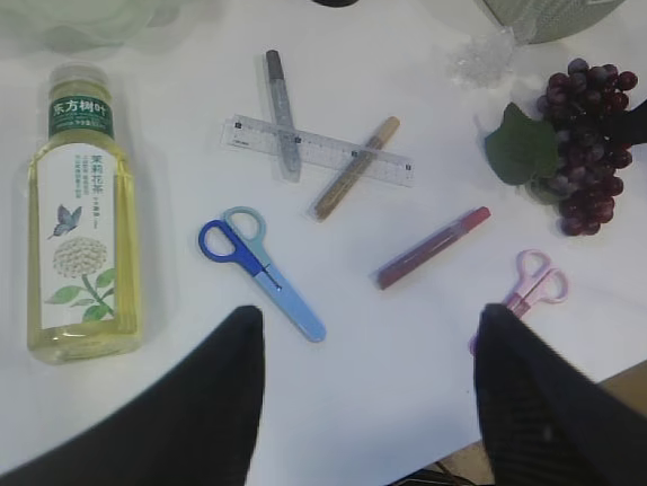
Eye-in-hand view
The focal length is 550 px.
Q1. How far ahead along the tool axis is the blue scissors located at [262, 272] from the TCP? A rough figure will do.
A1. About 267mm.

Q2. how much left or right till im lined up with the blue scissors located at [262, 272]
A rough figure will do.
A2. Close to 79mm to the left.

